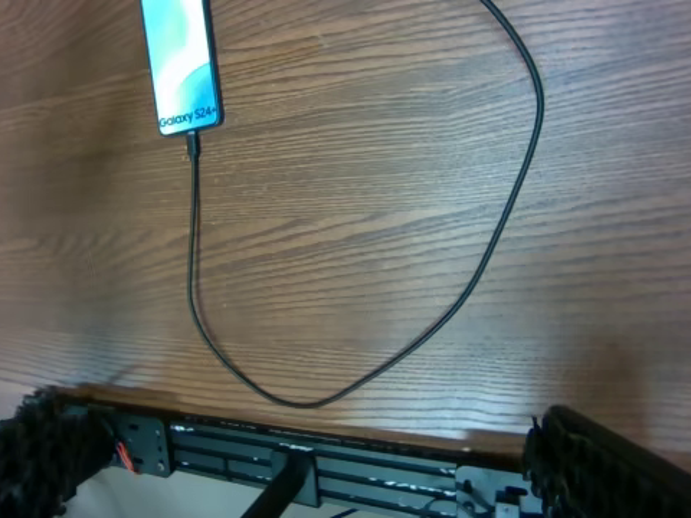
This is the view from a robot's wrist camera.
[INFO] fingers to the phone forward along the gripper's pointing direction (inches): 16.3
[INFO] left or right from the gripper to the phone: left
[INFO] up/down move to align with the phone (tool frame) (inches): 2.8 up
